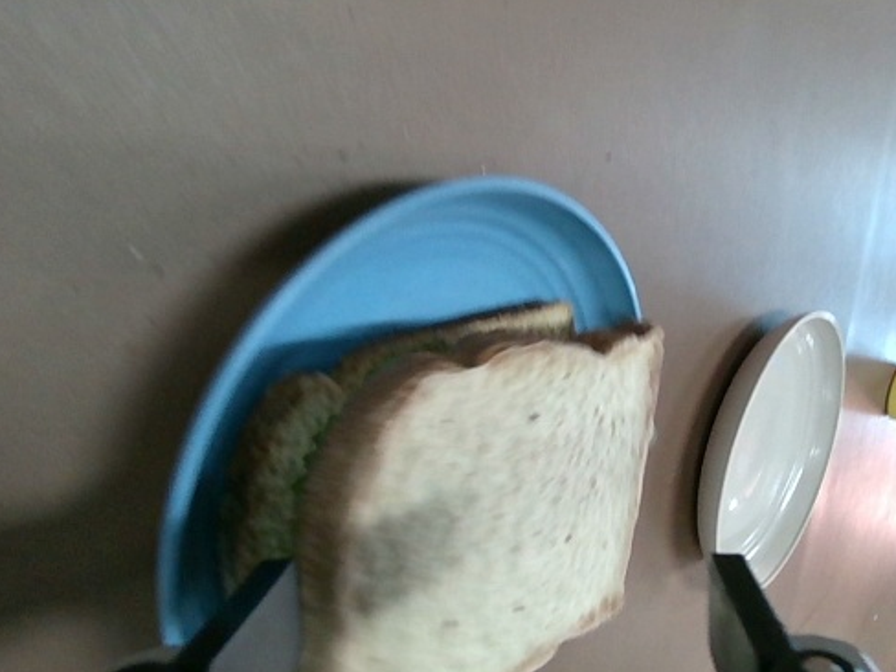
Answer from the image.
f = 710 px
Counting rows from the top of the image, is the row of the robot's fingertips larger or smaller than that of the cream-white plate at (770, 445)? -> Larger
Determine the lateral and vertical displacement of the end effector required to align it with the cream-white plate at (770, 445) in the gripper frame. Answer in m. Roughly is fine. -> 0.17 m right / 0.07 m down
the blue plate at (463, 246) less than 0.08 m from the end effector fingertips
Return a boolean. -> False
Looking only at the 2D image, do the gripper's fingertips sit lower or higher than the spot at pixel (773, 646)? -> Higher
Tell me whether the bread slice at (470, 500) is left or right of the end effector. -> Left
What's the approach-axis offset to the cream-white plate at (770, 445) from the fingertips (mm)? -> Approx. 344 mm
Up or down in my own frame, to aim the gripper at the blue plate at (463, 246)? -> Up
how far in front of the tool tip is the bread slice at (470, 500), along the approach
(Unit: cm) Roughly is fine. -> Approx. 2 cm
